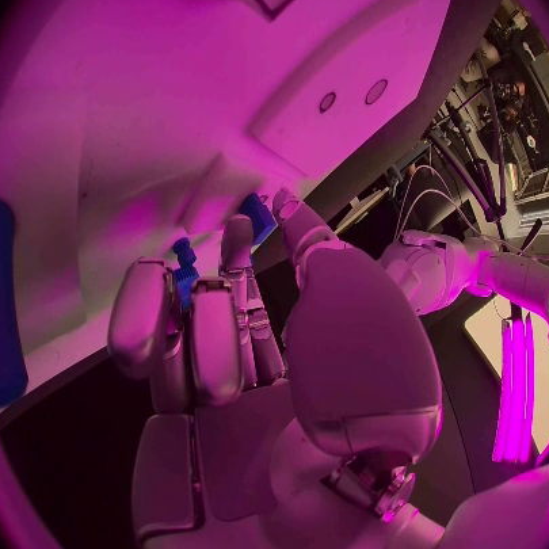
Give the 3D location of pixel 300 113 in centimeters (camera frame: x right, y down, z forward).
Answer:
(1.3, -6.9, 8.3)

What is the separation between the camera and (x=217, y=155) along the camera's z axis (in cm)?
8.5

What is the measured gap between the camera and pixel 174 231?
11.1 centimetres

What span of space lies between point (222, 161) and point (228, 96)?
29 mm

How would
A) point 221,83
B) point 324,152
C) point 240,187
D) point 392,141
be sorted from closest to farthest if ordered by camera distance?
point 221,83 → point 240,187 → point 324,152 → point 392,141

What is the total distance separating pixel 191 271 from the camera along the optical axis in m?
0.128

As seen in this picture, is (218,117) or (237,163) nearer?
(218,117)

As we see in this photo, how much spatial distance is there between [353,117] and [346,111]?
0.016m

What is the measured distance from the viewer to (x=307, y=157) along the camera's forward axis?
0.422ft

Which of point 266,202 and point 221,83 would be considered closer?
point 221,83

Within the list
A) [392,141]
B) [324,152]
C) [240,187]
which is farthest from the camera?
[392,141]

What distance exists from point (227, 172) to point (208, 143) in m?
0.018

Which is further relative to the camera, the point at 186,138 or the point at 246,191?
the point at 246,191

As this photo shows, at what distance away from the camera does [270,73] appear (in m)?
0.062

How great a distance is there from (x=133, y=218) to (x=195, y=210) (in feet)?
0.119

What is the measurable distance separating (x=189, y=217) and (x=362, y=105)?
5.34 inches

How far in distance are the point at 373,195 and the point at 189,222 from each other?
157.2 centimetres

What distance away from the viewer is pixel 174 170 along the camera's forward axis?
0.244 ft

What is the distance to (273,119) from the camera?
0.079 m

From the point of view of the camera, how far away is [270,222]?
0.118 meters

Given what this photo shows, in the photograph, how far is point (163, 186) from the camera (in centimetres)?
7.7

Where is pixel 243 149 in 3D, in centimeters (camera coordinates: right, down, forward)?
(-1.8, -5.5, 9.3)

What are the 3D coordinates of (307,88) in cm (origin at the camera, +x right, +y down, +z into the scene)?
(1.4, -7.1, 7.0)
